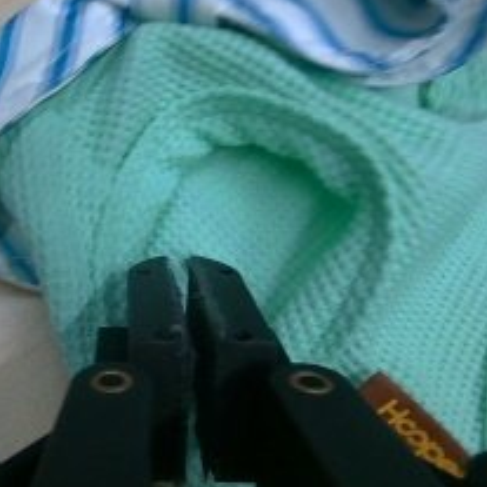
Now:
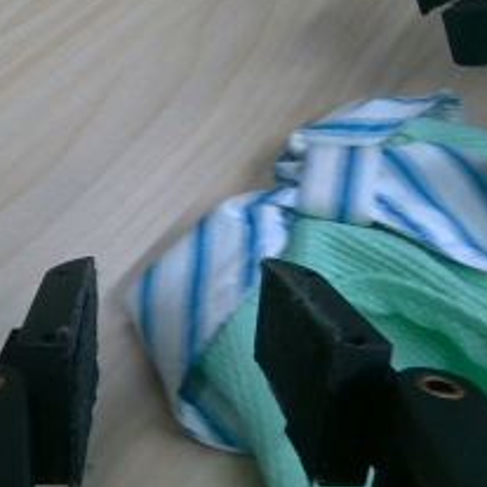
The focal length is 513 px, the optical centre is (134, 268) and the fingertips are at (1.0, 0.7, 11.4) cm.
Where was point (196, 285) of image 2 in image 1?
out of view
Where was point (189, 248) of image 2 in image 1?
out of view
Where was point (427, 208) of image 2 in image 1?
[284, 2]
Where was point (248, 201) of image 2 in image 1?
out of view
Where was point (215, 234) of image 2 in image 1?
[25, 31]
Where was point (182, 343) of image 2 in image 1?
out of view
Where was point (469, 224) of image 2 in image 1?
[333, 21]
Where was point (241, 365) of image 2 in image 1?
[28, 176]
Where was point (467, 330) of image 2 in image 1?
[318, 145]
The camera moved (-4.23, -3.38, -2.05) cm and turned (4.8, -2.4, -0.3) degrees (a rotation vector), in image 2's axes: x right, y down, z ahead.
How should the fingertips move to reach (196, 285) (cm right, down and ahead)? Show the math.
Same point in image 1: out of view, so can't triangulate
Estimated depth ≈ 13.5 cm
Right of the camera = (x − centre x) × depth ÷ focal length = (196 − 134) × 13.5 ÷ 513 = 1.6 cm
Down from the camera = (y − centre y) × depth ÷ focal length = (285 − 268) × 13.5 ÷ 513 = 0.4 cm
Offset = (right, down, depth) − fingertips = (1.6, 0.4, 13.5) − (1.0, 0.7, 11.4) = (0.6, -0.3, 2.1) cm
Is that point where the fingertips would close? no
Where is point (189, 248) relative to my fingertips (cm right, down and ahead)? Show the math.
Same point in image 1: out of view, so can't triangulate
Estimated depth ≈ 14.0 cm
Right of the camera = (x − centre x) × depth ÷ focal length = (189 − 134) × 14.0 ÷ 513 = 1.5 cm
Down from the camera = (y − centre y) × depth ÷ focal length = (248 − 268) × 14.0 ÷ 513 = -0.5 cm
Offset = (right, down, depth) − fingertips = (1.5, -0.5, 14.0) − (1.0, 0.7, 11.4) = (0.5, -1.2, 2.6) cm
Is that point where the fingertips would close? no
